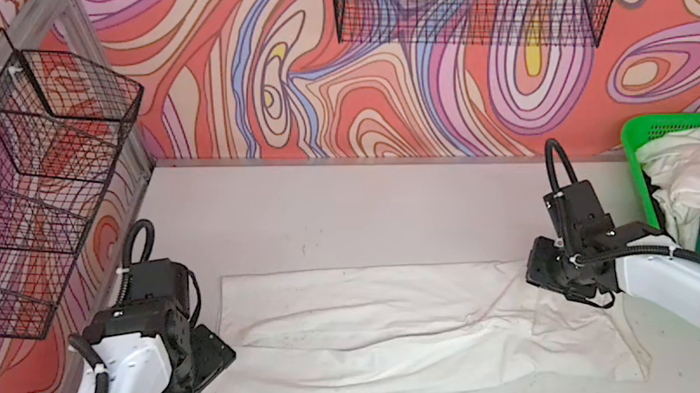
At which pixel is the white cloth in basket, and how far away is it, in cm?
(690, 173), 106.4 cm
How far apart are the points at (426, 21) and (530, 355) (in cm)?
57.5
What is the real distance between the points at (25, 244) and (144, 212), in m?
0.408
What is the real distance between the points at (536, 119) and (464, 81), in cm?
16.6
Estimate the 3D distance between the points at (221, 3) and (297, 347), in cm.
56.7
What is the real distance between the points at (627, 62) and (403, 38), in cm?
40.2
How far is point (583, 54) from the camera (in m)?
1.121
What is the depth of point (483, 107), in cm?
120.3
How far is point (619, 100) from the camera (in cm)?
119.6
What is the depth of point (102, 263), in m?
1.126
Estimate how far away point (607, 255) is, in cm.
70.4
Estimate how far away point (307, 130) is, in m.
1.223
